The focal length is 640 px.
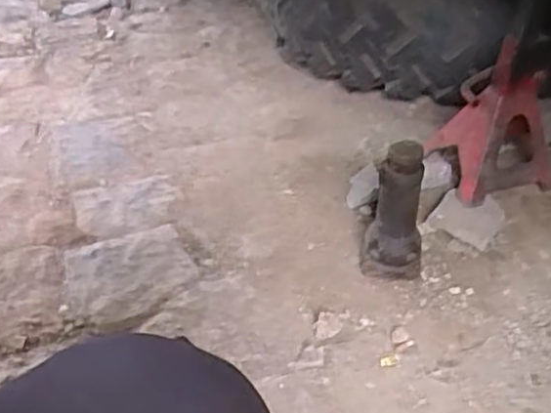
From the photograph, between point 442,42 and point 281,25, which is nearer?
point 442,42

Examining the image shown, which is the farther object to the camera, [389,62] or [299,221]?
[389,62]

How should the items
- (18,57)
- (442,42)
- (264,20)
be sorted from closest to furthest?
(442,42) < (18,57) < (264,20)

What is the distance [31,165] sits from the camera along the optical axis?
116.4 centimetres

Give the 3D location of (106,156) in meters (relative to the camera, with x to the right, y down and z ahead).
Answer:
(-0.303, -0.089, 1.156)

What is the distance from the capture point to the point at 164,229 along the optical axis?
101.2cm

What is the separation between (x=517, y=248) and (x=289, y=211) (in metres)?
0.356

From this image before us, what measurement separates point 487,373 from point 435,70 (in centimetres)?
65.1

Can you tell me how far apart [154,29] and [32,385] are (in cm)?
147.5

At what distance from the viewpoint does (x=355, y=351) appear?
83.0 centimetres

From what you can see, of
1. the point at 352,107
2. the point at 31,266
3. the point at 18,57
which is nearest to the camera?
the point at 31,266

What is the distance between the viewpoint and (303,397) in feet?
2.516

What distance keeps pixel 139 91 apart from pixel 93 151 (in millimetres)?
254

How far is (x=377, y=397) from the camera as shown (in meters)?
0.773

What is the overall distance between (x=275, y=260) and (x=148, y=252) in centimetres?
19.0

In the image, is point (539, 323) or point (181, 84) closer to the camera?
point (539, 323)

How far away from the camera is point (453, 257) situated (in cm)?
97.5

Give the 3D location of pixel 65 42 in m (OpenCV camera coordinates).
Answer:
(-0.500, -0.391, 1.538)

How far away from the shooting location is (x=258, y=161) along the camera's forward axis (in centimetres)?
118.2

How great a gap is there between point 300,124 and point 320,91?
15.8 centimetres

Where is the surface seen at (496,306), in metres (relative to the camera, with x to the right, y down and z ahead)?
(0.306, 0.138, 0.893)

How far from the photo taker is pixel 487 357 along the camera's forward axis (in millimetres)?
820

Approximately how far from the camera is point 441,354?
2.698 feet
